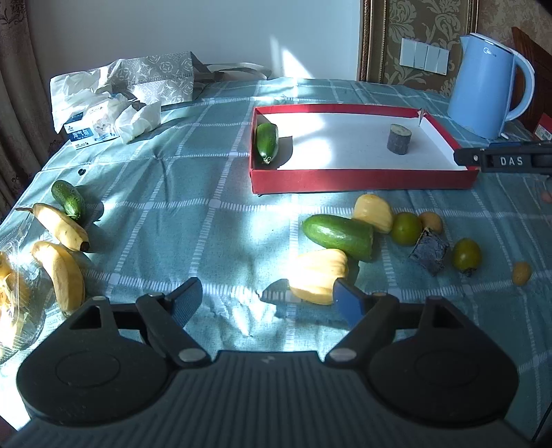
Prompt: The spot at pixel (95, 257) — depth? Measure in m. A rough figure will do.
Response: 0.24m from the camera.

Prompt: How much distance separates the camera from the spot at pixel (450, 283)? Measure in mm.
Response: About 199mm from the camera.

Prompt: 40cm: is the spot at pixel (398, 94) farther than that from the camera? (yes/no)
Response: Yes

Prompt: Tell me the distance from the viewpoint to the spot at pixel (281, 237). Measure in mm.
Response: About 253mm.

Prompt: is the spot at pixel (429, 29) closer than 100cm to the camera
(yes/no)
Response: Yes

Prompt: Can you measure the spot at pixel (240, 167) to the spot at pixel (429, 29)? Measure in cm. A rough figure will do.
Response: Just about 73cm.

